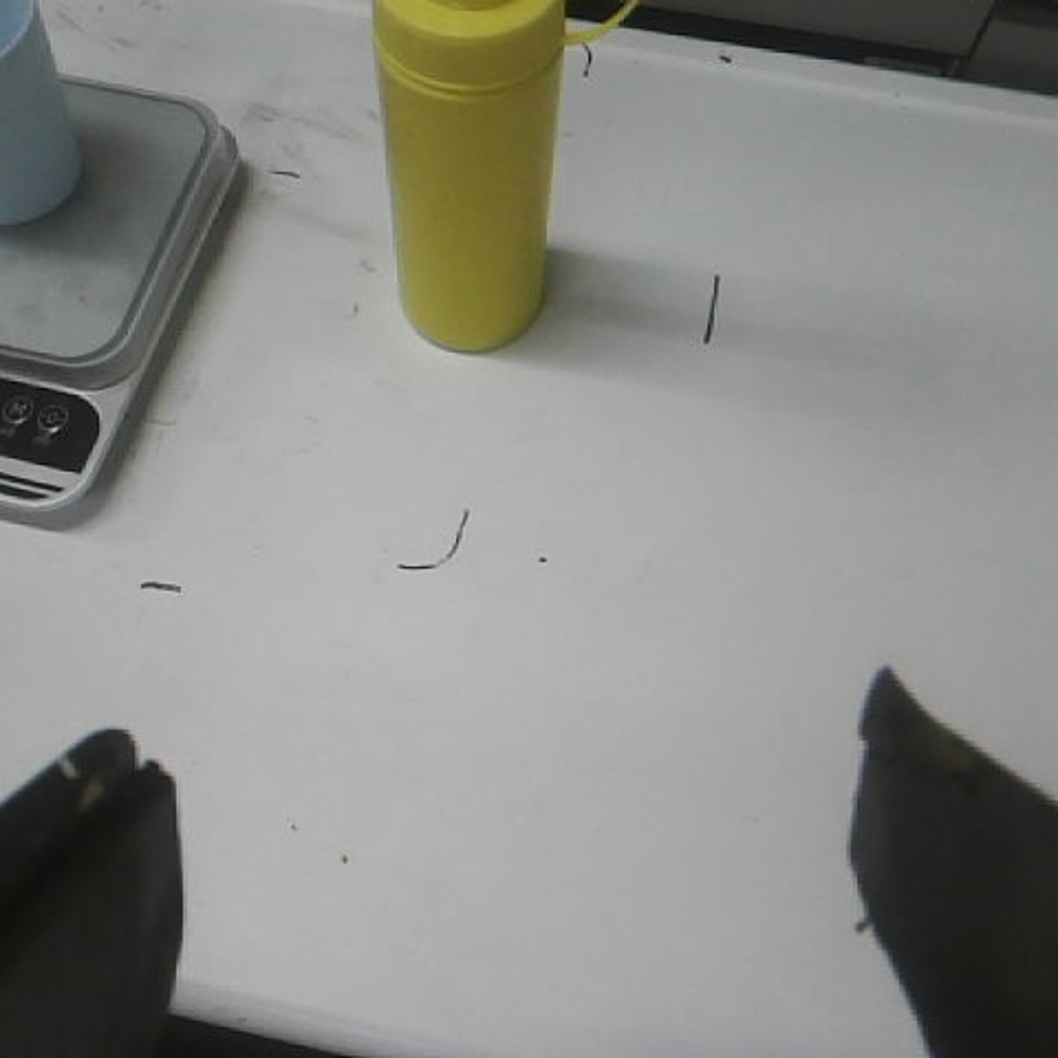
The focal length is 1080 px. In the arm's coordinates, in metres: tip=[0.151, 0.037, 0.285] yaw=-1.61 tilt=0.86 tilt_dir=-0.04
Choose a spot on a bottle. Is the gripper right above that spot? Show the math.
Bottle: pixel (472, 67)
Where the gripper would land: (520, 1006)
Offset right in the image ≈ -0.007 m
Offset up in the image ≈ 0.247 m
Image right, in the arm's axes = (cos(yaw), sin(yaw)) = (cos(-1.61), sin(-1.61)) = (-0.039, -0.999)
Image up, in the arm's axes = (-sin(yaw), cos(yaw)) = (0.999, -0.039)
Move = offset right · image right + offset up · image up = -0.007 · (-0.039, -0.999) + 0.247 · (0.999, -0.039) = (0.247, -0.003) m
Target = tip + move = (0.151, 0.037) + (0.247, -0.003) = (0.398, 0.034) m
Distance to move = √(0.247² + (-0.003)²) = 0.247 m
Lined up (within 0.02 m)? 0.247 ≥ 0.02, so no
